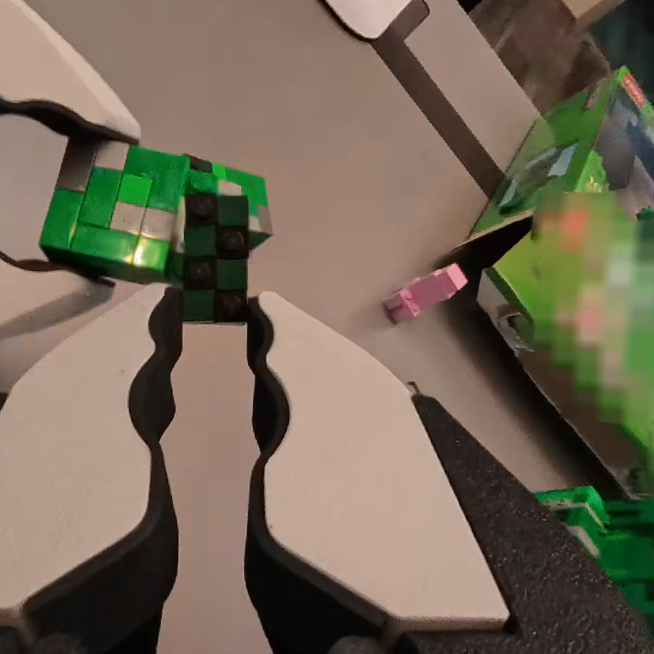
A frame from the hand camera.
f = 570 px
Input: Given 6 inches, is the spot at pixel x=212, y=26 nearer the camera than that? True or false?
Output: False.
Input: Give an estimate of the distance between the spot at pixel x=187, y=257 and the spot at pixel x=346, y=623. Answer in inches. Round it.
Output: 4
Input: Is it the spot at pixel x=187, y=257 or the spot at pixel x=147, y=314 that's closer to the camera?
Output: spot at pixel x=147, y=314
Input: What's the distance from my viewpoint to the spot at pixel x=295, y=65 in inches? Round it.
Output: 15
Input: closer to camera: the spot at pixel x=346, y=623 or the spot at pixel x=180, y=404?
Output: spot at pixel x=346, y=623
